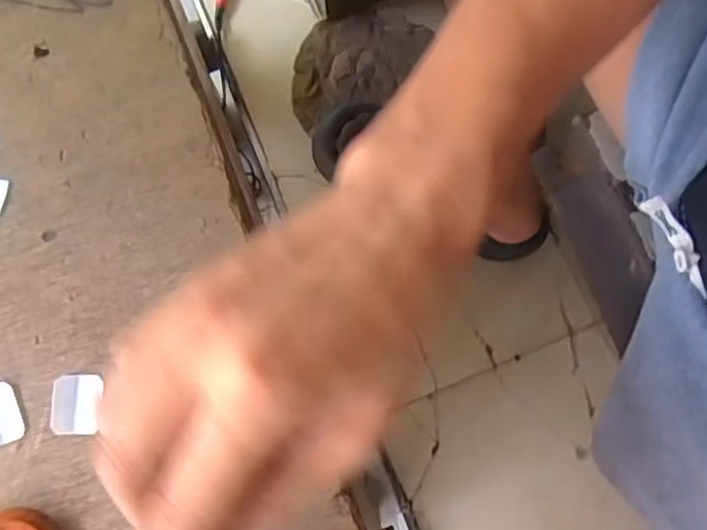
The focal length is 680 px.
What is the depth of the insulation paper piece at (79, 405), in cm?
28.5
